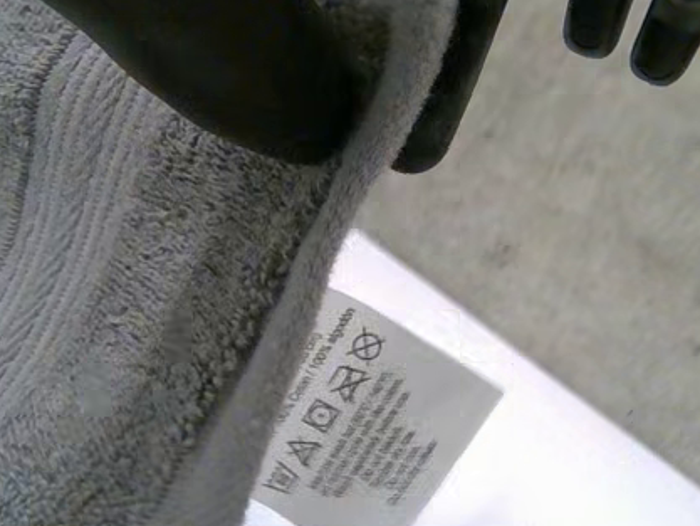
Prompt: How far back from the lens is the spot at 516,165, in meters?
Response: approx. 0.647m

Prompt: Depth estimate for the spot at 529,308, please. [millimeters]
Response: approx. 659mm

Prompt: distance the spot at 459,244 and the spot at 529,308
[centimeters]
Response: approx. 9.8cm

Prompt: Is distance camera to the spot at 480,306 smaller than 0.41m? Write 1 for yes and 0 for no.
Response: 0

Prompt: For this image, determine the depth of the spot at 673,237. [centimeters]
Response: approx. 57.6cm

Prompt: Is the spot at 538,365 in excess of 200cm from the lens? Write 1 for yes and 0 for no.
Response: 0

